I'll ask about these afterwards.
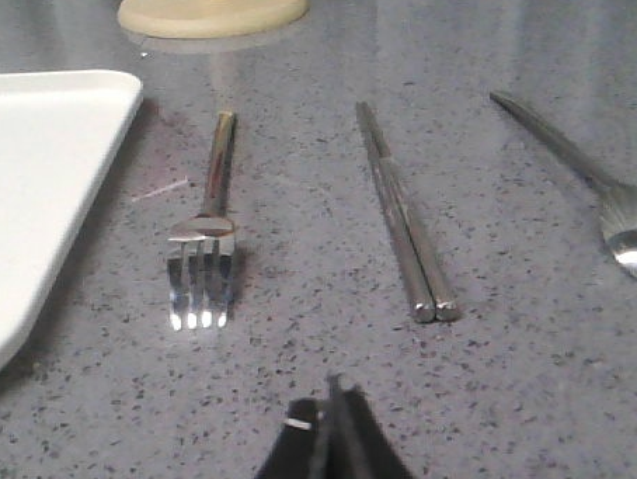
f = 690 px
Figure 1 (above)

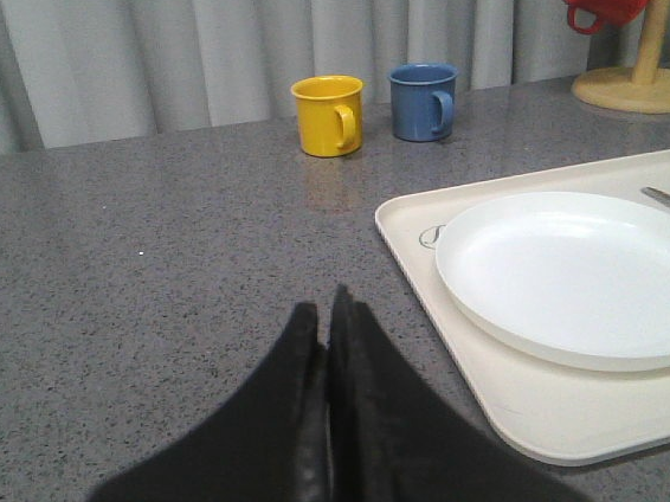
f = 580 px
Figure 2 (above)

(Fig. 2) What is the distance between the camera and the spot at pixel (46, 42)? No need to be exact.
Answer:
approx. 63 cm
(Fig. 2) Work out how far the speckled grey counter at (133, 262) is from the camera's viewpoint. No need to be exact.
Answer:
approx. 46 cm
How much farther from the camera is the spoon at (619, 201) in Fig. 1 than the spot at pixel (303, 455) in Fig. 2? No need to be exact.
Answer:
20 cm
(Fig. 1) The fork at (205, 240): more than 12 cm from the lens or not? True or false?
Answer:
true
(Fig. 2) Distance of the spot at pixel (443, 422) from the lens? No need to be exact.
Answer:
approx. 8 cm
